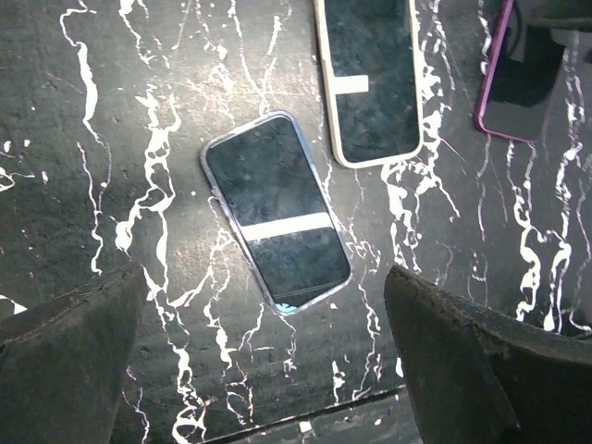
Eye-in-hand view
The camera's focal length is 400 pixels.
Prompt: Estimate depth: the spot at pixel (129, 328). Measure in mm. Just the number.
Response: 128

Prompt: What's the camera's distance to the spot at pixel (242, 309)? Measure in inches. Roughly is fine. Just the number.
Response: 12

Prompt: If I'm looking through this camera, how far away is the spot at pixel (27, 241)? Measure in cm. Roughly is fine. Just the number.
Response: 26

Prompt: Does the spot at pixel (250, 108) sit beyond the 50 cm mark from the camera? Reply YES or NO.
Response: NO

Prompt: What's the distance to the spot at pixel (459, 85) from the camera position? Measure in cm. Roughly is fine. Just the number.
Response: 35

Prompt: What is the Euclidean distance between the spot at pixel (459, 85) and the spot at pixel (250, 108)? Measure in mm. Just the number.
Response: 182

